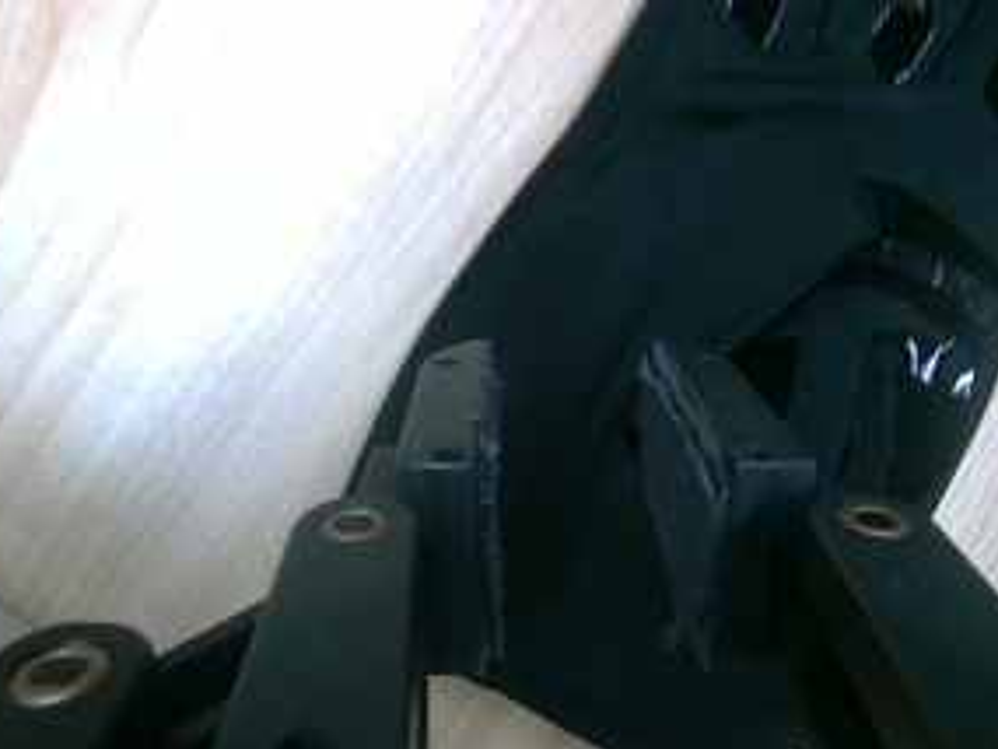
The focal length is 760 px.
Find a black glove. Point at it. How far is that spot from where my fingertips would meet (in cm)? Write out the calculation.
Where the fingertips would meet: pixel (555, 387), depth ≈ 10.8 cm
Black glove: pixel (793, 201), depth ≈ 14.6 cm
Forward = object depth - fingertip depth = 14.6 - 10.8 = 3.8 cm
Right of the fingertips ≈ 4.8 cm
Down from the fingertips ≈ -3.8 cm
Total distance = √(forward² + right² + down²) = √(3.8² + 4.8² + (-3.8)²) = 7.2 cm
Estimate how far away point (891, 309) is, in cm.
14.4
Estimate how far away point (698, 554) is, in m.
0.09
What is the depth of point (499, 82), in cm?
16.2
